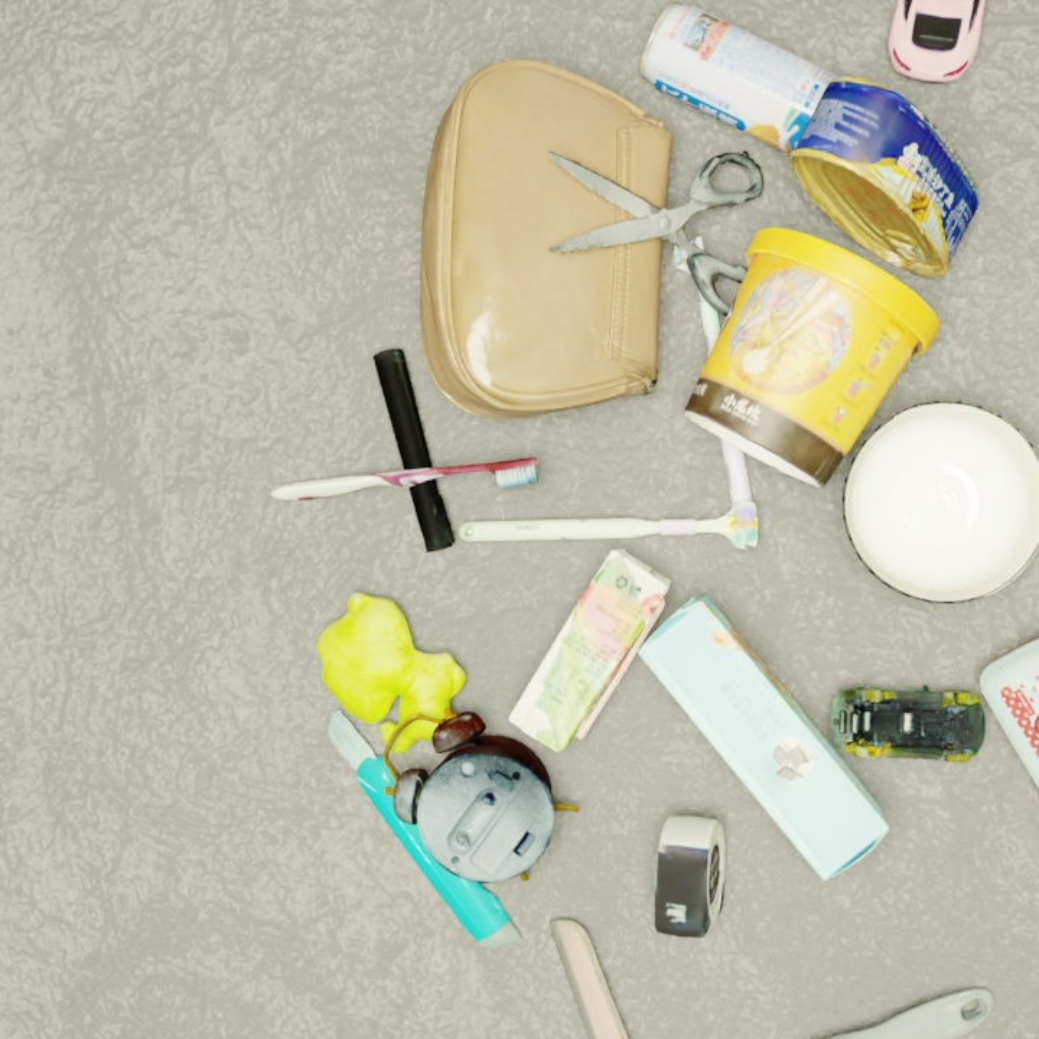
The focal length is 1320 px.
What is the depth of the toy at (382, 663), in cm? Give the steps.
Edge pixels: (328, 625), (435, 728)
Actual size ≈ 9.4 cm
Size in pixels = √((435 − 328)² + (728 − 625)²) = 149 px
Depth = focal length × actual size / size in pixels = 1320 × 9.4 / 149 = 83.3 cm
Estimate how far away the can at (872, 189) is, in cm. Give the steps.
Edge pixels: (816, 106), (957, 249)
Actual size ≈ 11.4 cm
Size in pixels = √((957 − 816)² + (249 − 106)²) = 201 px
Depth = focal length × actual size / size in pixels = 1320 × 11.4 / 201 = 74.9 cm
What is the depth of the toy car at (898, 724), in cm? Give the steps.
Edge pixels: (830, 719), (985, 727)
Actual size ≈ 9.4 cm
Size in pixels = √((985 − 830)² + (727 − 719)²) = 155 px
Depth = focal length × actual size / size in pixels = 1320 × 9.4 / 155 = 80.1 cm
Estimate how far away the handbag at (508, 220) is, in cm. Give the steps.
Edge pixels: (535, 61), (535, 415)
Actual size ≈ 21.2 cm
Size in pixels = 415 − 61 = 354 px
Depth = focal length × actual size / size in pixels = 1320 × 21.2 / 354 = 79.1 cm
